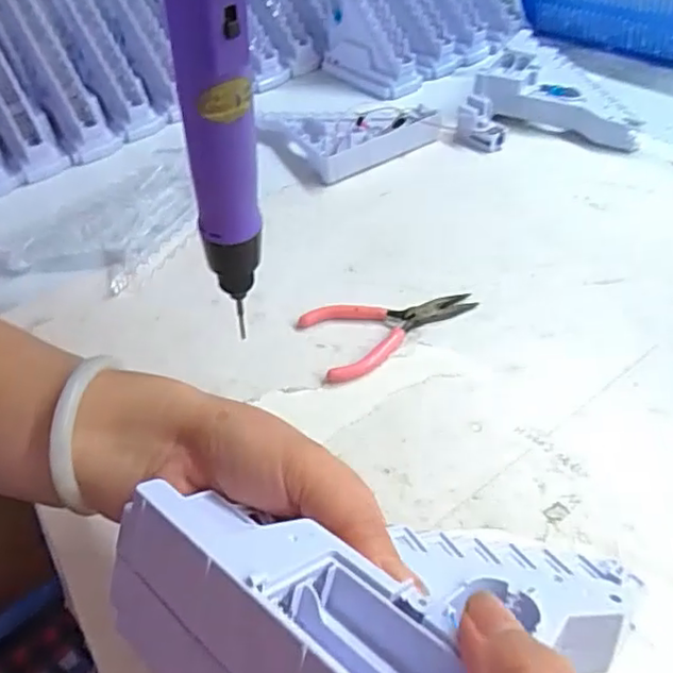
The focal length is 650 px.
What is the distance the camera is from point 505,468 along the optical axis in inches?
14.55

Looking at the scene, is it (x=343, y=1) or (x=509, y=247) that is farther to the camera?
(x=343, y=1)

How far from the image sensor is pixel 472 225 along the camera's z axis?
1.709 ft

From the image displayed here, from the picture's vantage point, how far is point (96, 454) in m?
0.29

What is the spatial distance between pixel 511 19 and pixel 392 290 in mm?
472

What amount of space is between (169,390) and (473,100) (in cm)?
43.1

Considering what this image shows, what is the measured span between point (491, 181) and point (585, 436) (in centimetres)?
26.9

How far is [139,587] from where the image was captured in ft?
0.76

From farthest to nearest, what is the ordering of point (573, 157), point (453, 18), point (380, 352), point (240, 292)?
point (453, 18)
point (573, 157)
point (380, 352)
point (240, 292)

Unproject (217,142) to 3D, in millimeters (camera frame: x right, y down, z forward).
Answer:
(-54, -87, 278)

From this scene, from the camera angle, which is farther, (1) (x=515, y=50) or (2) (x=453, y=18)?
(2) (x=453, y=18)

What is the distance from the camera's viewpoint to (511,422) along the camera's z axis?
0.39m

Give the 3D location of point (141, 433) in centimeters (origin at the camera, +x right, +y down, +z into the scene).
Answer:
(-8.5, 4.1, 28.7)

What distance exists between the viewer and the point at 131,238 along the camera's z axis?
0.51 meters

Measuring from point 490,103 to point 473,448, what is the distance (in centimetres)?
36.1

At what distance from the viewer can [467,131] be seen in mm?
598

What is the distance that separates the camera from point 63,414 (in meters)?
0.29

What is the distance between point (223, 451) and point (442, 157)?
428mm

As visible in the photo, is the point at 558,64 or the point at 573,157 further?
the point at 558,64

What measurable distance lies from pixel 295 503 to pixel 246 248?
148 millimetres

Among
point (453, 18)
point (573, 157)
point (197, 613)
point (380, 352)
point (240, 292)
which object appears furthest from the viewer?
point (453, 18)

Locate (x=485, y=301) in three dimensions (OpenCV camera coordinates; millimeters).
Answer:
(103, -26, 458)

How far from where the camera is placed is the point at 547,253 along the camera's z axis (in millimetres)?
488
